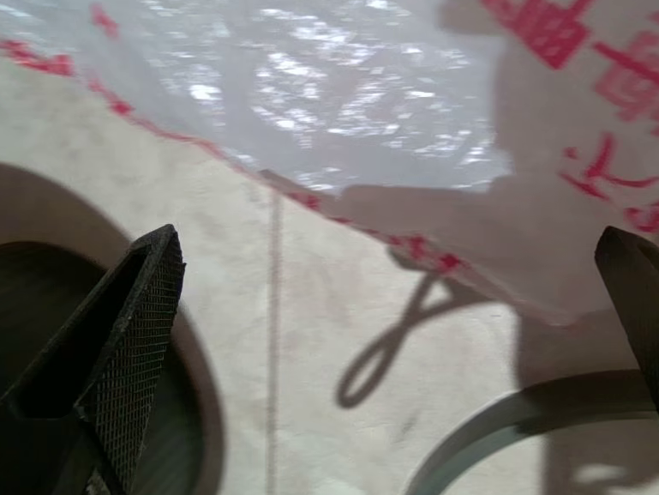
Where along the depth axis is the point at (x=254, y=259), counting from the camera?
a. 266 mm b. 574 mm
a
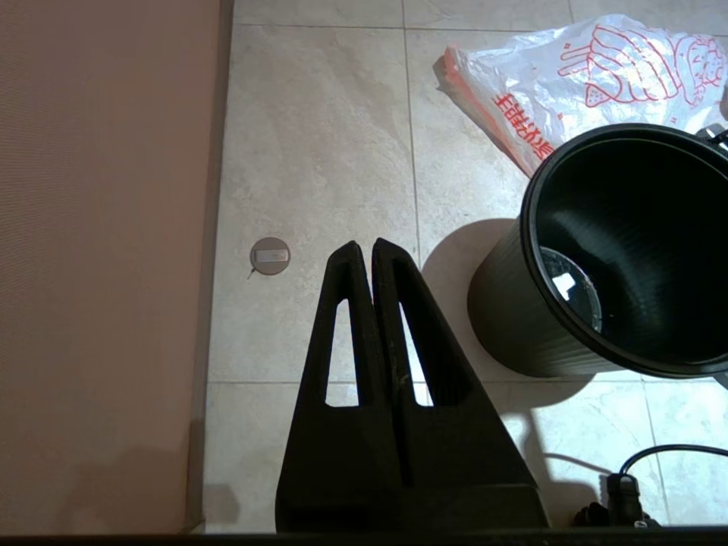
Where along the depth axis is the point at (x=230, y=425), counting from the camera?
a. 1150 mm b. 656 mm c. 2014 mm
b
